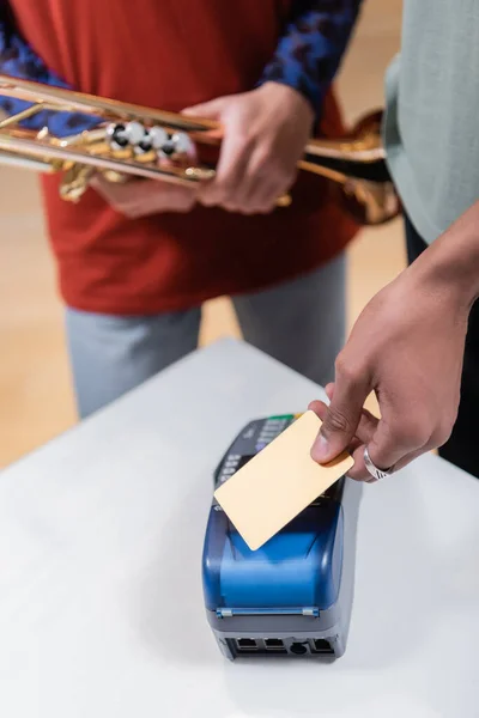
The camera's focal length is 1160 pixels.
| the card payment terminal near (282, 570) real width | 4 inches |
| real length of the beige credit card near (278, 482) | 3 inches |
| camera depth of the beige credit card near (278, 482) | 31 inches |
| the card payment terminal near (282, 570) z distance from camera | 30 inches |
